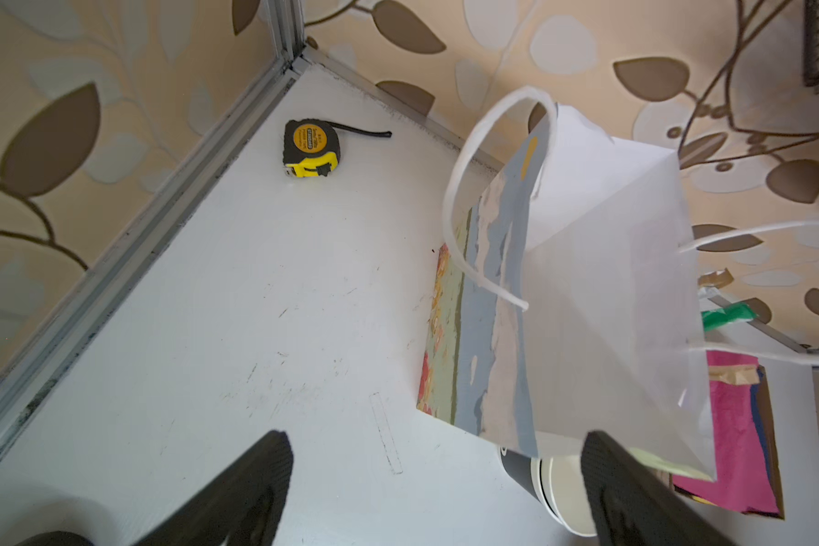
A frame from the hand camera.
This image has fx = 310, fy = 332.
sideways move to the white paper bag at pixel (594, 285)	Right 15 cm.
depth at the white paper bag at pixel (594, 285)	29 cm.
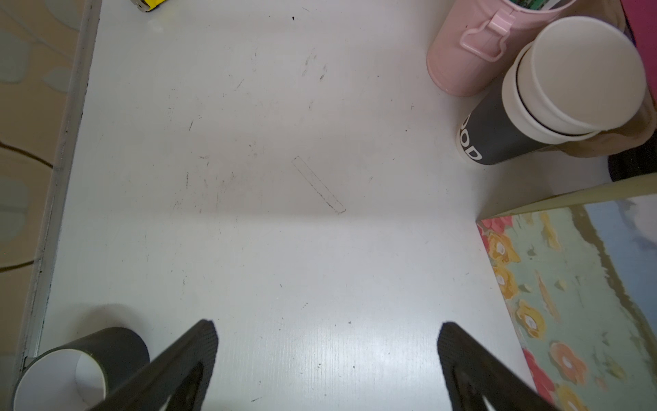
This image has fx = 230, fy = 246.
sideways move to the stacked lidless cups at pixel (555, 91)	Right 18 cm.
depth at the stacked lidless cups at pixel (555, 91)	18 cm.
